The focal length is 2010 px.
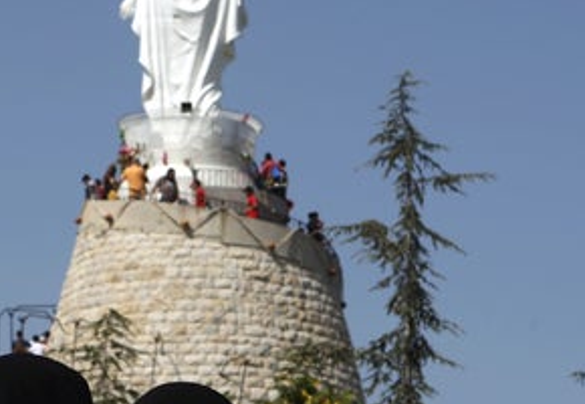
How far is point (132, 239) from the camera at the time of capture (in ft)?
88.8

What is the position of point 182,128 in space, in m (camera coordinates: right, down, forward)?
(-1.55, -1.04, 28.38)

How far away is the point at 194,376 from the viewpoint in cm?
2668

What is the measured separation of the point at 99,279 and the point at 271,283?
2337 millimetres

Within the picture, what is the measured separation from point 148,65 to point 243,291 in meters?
3.93

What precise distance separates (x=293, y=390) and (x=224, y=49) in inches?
403

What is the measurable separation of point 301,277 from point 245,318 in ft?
4.21

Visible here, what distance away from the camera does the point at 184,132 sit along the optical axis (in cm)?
2837

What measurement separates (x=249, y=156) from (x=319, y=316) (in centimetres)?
261

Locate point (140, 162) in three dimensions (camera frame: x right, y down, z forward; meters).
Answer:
(-2.17, -0.56, 28.53)

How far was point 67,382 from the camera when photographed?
3041 millimetres

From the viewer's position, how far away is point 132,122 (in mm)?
28806

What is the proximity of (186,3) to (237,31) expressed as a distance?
0.83m

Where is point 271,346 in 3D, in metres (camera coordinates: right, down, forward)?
(-0.28, 1.94, 27.02)

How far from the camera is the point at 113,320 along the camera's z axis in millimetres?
25324

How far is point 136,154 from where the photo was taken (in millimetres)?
28576

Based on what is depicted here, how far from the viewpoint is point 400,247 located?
63.2 feet

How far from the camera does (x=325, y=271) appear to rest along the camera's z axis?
93.6 feet
